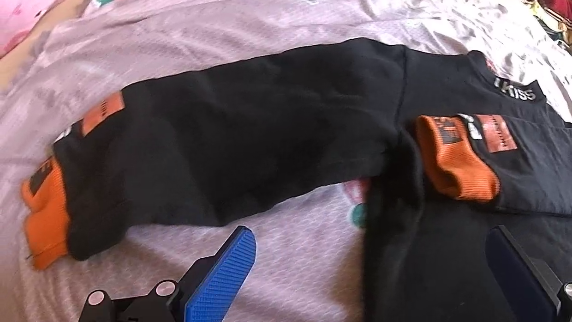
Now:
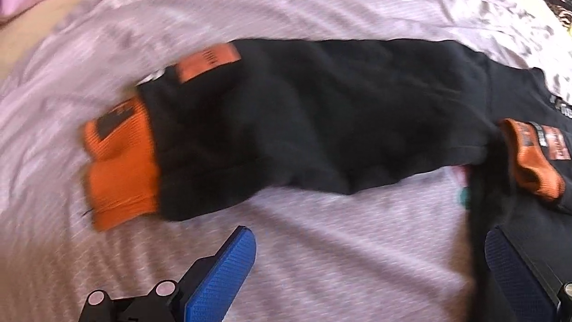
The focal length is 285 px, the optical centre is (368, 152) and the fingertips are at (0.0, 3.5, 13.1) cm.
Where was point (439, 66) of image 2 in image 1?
[337, 71]
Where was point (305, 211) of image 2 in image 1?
[179, 246]
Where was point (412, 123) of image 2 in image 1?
[292, 141]
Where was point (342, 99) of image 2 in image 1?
[217, 129]
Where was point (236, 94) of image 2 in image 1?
[120, 142]
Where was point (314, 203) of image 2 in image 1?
[188, 237]
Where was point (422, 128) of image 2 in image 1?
[303, 146]
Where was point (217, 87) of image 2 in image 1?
[106, 137]
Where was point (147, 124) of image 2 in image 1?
[61, 178]
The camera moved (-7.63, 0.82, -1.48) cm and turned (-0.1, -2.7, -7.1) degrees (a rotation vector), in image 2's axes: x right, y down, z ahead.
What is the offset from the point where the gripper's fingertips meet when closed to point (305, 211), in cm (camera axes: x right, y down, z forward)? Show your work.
In image 1: (179, 246)
Lens distortion: too large to triangulate
Depth ≈ 15.2 cm
Right of the camera ≈ -3.5 cm
Down from the camera ≈ 3.3 cm
Offset = (right, down, depth) − fingertips = (-3.5, 3.3, 15.2) − (0.0, 3.5, 13.1) = (-3.5, -0.2, 2.1) cm
Between the fingers? no
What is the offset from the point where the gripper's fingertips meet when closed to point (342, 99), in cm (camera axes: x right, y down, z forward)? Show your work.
In image 1: (217, 129)
Lens distortion: too large to triangulate
Depth ≈ 19.9 cm
Right of the camera = (x − centre x) × depth ÷ focal length = (342 − 368) × 19.9 ÷ 285 = -1.8 cm
Down from the camera = (y − centre y) × depth ÷ focal length = (99 − 152) × 19.9 ÷ 285 = -3.7 cm
Offset = (right, down, depth) − fingertips = (-1.8, -3.7, 19.9) − (0.0, 3.5, 13.1) = (-1.8, -7.2, 6.8) cm
Between the fingers? no
